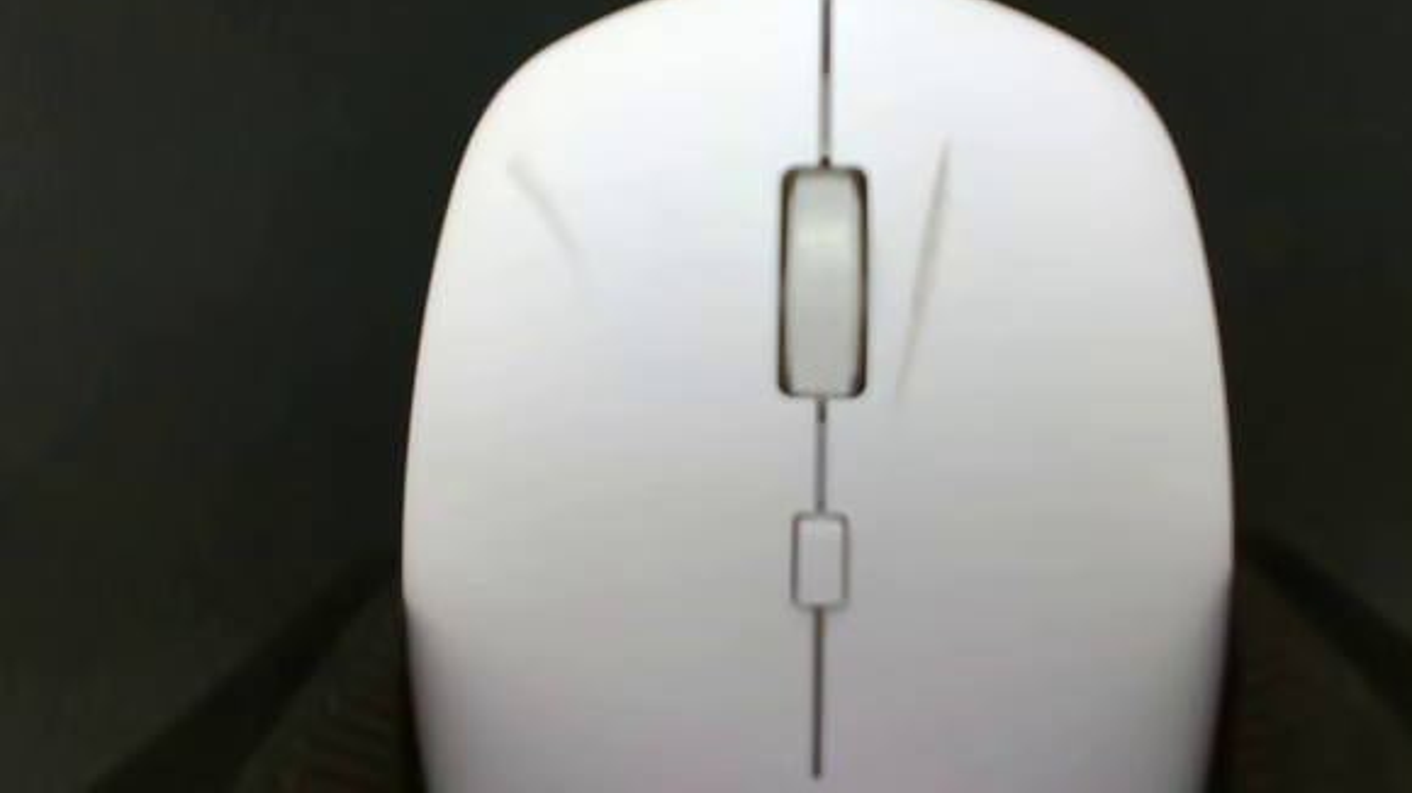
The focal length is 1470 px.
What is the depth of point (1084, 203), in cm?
10.6
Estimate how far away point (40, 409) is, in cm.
12.6
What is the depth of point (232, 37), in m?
0.12
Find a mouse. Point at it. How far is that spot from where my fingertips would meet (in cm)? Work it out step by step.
Where the fingertips would meet: pixel (833, 578), depth ≈ 12.4 cm
Mouse: pixel (819, 451), depth ≈ 10.3 cm
Forward = object depth - fingertip depth = 10.3 - 12.4 = -2.1 cm
Right of the fingertips ≈ -0.2 cm
Down from the fingertips ≈ -1.4 cm
Total distance = sqrt(forward^2 + right^2 + down^2) = sqrt((-2.1)^2 + (-0.2)^2 + (-1.4)^2) = 2.5 cm
